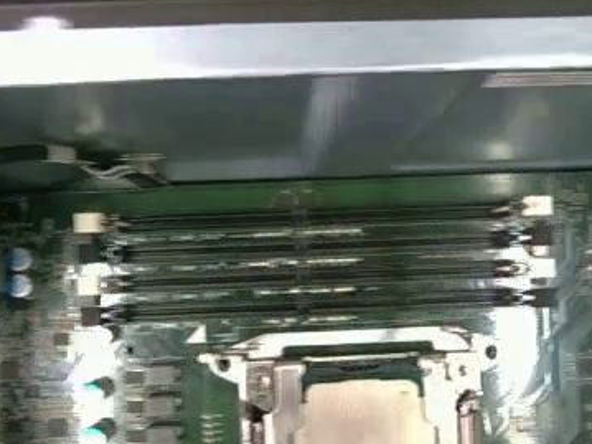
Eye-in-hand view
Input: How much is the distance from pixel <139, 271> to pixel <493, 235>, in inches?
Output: roughly 4.9 in
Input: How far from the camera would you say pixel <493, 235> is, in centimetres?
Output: roughly 23.0 cm
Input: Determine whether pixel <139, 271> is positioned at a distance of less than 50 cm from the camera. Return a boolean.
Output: true
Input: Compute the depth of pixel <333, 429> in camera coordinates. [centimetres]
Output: roughly 21.9 cm
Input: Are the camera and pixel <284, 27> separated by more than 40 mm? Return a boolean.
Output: true
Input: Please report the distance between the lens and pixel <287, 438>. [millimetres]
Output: roughly 219 mm
